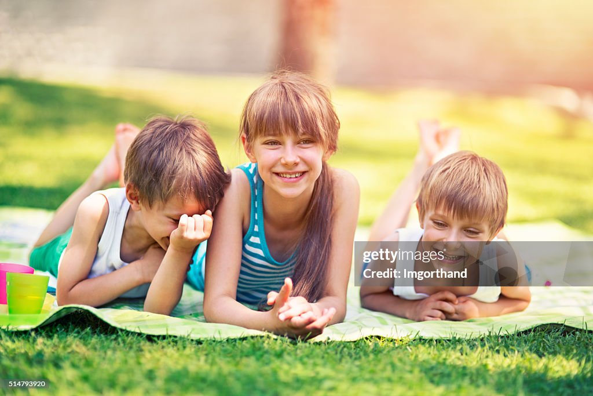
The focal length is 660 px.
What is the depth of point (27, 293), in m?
3.094
